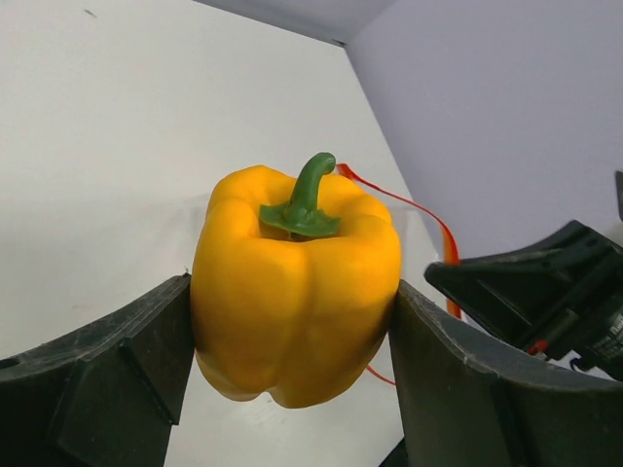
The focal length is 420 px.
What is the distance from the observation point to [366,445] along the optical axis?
0.533 meters

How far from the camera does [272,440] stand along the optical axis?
44.0 cm

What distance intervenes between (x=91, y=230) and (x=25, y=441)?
0.371 meters

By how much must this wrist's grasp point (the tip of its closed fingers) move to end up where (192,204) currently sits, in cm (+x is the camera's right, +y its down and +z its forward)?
(-13.0, -5.1, 33.4)

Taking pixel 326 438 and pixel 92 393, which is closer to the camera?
pixel 92 393

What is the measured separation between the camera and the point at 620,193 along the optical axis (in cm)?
30.1

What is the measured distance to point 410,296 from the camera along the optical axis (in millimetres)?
119

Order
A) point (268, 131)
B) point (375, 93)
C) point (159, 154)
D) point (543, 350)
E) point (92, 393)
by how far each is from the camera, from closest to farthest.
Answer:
point (92, 393)
point (543, 350)
point (159, 154)
point (268, 131)
point (375, 93)

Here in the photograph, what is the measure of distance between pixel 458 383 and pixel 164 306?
7.5 centimetres

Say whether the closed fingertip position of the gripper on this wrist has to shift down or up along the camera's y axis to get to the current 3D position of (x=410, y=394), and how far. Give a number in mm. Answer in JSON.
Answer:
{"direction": "down", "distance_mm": 24}

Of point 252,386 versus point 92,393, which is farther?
point 252,386

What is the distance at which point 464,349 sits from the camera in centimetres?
8.2

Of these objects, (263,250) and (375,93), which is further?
(375,93)

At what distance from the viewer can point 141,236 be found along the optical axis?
423 mm

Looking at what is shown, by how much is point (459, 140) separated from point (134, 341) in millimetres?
847

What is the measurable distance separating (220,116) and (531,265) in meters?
0.432

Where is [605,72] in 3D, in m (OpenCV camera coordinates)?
(0.479, -0.262, 0.690)

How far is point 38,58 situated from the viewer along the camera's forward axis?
41.6 centimetres

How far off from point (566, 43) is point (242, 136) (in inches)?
22.52

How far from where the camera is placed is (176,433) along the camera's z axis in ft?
1.227

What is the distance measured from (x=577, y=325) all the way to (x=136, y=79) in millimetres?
504

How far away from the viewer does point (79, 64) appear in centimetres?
44.7

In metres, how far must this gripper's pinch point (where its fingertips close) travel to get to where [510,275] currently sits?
0.214

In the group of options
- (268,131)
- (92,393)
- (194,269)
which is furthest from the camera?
(268,131)

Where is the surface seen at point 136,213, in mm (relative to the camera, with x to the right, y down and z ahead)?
(-179, -20, 429)

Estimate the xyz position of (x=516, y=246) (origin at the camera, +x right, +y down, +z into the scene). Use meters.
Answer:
(0.391, 0.025, 0.809)

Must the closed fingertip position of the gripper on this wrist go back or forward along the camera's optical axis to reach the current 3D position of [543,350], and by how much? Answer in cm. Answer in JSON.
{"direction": "forward", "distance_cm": 14.6}
